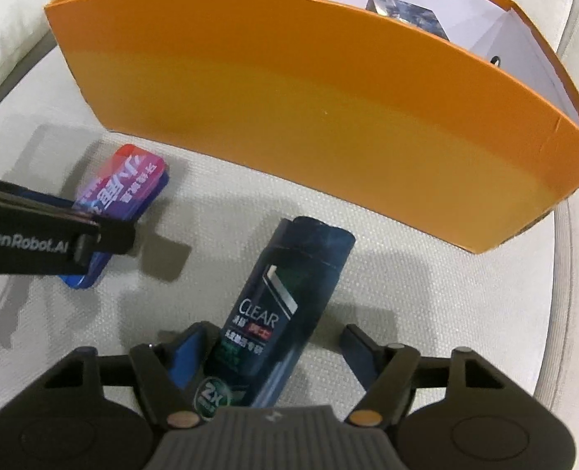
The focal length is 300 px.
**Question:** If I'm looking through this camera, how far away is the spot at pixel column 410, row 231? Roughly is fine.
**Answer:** 19 cm.

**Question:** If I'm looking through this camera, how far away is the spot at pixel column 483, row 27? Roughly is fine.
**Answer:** 20 cm.

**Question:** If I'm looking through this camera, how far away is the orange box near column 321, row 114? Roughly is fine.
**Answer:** 13 cm.

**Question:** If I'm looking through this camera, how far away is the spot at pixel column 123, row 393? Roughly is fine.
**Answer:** 12 cm.

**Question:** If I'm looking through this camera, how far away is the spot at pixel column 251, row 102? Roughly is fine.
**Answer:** 13 cm.

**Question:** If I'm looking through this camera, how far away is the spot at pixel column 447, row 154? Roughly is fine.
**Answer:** 12 cm.

